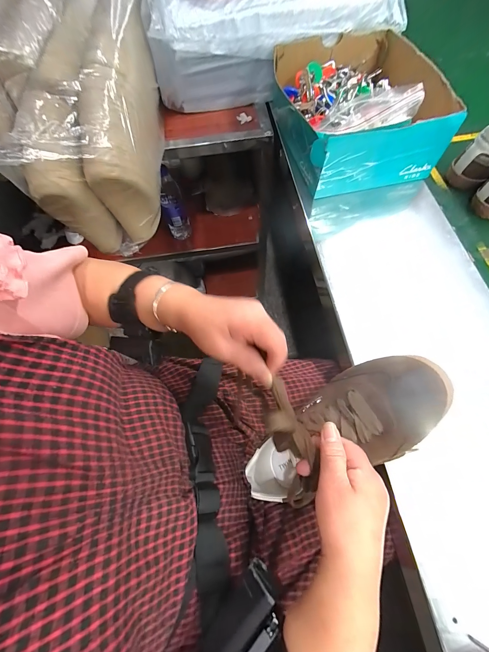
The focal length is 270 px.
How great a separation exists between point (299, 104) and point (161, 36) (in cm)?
27.2

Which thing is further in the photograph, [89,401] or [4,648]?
[89,401]

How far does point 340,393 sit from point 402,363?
72 millimetres

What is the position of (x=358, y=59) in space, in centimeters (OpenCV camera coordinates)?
(22.1, -51.7, 52.3)

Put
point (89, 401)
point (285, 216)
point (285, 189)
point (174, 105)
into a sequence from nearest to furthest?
1. point (89, 401)
2. point (174, 105)
3. point (285, 189)
4. point (285, 216)

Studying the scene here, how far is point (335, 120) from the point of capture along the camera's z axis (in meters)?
0.464

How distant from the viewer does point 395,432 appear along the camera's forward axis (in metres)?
0.268

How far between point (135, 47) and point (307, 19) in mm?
307

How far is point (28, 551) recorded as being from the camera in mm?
145

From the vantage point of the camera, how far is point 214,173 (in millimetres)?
892

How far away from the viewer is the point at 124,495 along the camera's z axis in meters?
0.191

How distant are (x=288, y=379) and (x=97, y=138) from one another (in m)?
0.432

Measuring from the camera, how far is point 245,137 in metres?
0.567

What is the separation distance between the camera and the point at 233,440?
1.131 feet

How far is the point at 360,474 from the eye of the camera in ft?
0.747

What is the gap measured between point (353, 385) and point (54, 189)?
478 mm

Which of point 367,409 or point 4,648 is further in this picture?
point 367,409

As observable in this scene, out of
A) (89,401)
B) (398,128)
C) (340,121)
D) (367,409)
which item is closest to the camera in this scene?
(89,401)

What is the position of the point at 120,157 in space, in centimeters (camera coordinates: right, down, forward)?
(-18.3, -24.9, 39.7)

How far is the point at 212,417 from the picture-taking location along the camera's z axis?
0.348 metres

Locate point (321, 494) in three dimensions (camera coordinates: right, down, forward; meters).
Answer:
(0.065, 0.142, 0.227)

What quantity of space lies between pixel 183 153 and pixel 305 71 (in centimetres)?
27.2

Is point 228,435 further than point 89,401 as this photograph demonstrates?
Yes
